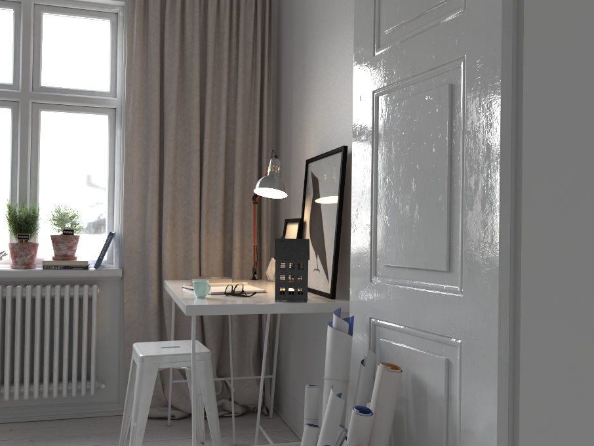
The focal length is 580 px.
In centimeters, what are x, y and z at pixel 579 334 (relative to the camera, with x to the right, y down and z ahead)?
(68, 27, 142)

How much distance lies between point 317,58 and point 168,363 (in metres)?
1.58

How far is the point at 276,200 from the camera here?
11.5ft

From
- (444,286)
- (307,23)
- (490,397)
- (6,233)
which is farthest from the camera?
(6,233)

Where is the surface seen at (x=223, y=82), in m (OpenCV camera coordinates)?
(-0.42, -0.81, 3.36)

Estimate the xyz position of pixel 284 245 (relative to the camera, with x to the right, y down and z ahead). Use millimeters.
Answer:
(-49, 87, 2232)

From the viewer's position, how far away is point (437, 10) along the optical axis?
159cm

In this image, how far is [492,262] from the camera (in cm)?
138

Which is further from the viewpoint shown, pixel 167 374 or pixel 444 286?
pixel 167 374

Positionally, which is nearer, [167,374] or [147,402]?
[147,402]

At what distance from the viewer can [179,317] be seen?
3.24 m

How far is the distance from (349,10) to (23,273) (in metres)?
2.12

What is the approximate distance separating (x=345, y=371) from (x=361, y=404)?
0.11 meters

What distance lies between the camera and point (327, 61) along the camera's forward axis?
8.83 feet

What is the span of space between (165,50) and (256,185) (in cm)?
109

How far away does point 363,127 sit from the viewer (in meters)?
1.90

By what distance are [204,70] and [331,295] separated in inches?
68.5

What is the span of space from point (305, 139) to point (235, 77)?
733 millimetres

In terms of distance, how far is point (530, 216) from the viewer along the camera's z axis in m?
1.38

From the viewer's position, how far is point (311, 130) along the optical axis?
290 centimetres

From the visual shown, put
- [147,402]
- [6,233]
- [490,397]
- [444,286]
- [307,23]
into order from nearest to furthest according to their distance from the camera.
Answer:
[490,397], [444,286], [147,402], [307,23], [6,233]

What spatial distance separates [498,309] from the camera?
1.36m
